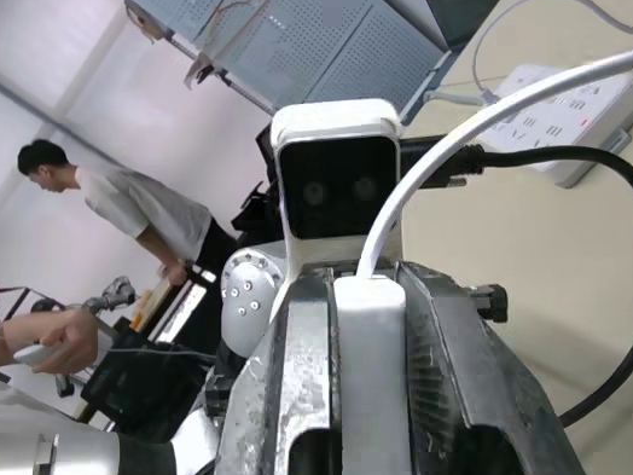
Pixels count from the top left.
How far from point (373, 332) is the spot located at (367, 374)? I get 0.7 cm.
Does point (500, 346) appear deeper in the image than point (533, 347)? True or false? False
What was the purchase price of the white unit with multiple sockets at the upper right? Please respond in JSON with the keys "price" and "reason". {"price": null, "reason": "The purchase price cannot be determined from the photo."}
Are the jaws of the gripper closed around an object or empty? The jaws of the gripper are closed around a white object.
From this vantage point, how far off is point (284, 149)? 15.4 cm or so.
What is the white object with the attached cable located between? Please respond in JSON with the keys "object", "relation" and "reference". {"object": "white object with attached cable", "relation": "between", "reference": "gripper jaws"}
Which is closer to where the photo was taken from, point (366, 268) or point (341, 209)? Point (366, 268), by the look of it.
